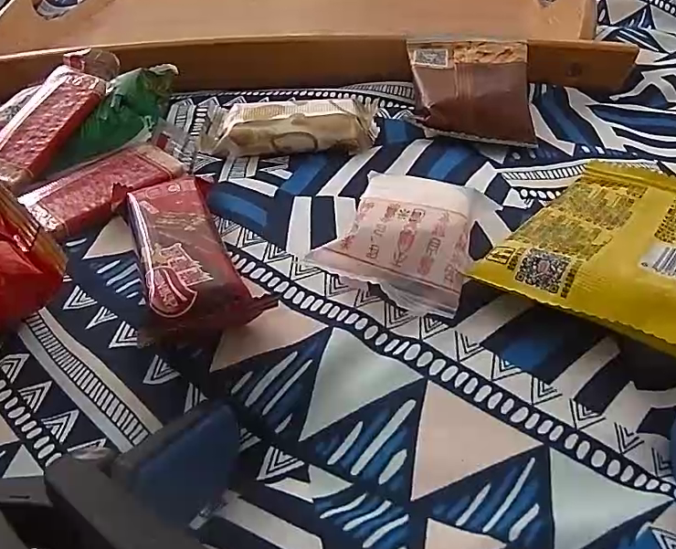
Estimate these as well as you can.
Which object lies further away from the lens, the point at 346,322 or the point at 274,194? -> the point at 274,194
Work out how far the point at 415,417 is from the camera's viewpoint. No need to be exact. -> 0.15 metres
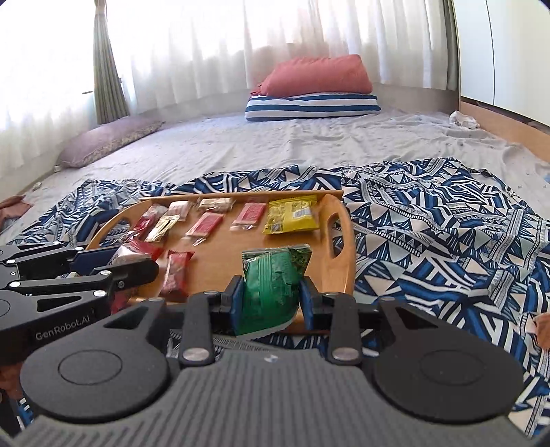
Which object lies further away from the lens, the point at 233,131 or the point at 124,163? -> the point at 233,131
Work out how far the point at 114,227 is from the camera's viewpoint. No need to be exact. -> 0.37 metres
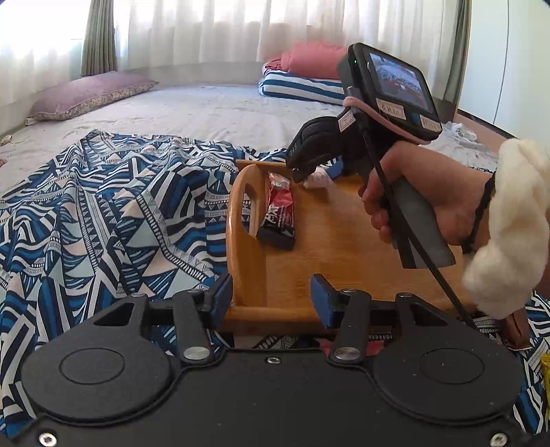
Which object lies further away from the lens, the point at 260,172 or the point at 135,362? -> the point at 260,172
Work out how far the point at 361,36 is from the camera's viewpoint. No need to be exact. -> 1.20 metres
